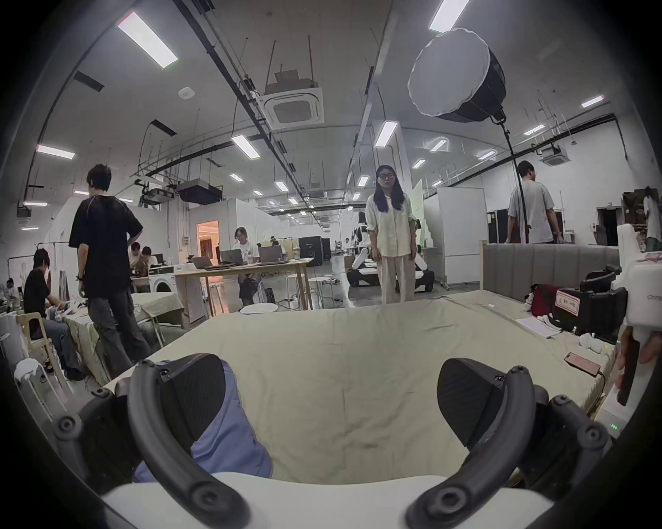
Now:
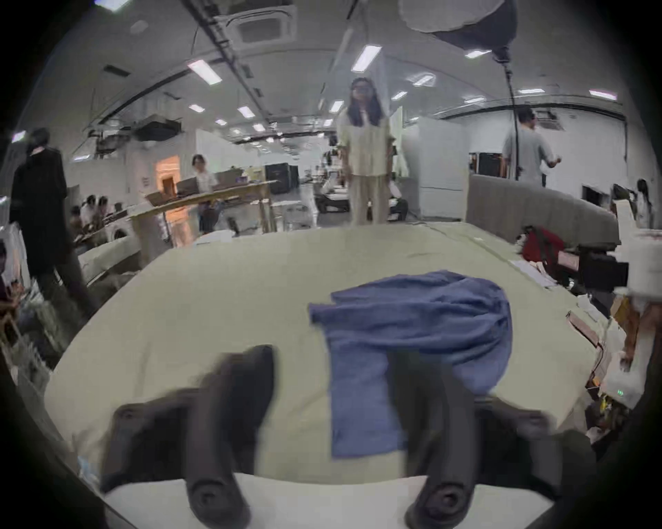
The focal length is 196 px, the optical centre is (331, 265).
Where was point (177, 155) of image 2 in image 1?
[217, 219]
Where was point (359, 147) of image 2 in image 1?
[386, 230]
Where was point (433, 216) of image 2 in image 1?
[457, 282]
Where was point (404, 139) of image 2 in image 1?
[426, 210]
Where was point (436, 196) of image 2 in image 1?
[458, 263]
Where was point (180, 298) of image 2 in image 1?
[241, 358]
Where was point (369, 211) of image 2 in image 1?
[397, 286]
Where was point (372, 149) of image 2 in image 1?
[397, 232]
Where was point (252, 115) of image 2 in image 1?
[287, 189]
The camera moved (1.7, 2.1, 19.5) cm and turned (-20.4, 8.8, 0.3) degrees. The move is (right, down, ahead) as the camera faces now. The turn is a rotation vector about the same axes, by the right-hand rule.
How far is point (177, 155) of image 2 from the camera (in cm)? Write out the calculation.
Same point in image 1: (217, 219)
Lens distortion: too large to triangulate
Depth by eye ≈ 453.5 cm
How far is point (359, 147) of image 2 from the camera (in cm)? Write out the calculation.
Same point in image 1: (386, 230)
Lens distortion: too large to triangulate
Depth by eye ≈ 130.9 cm
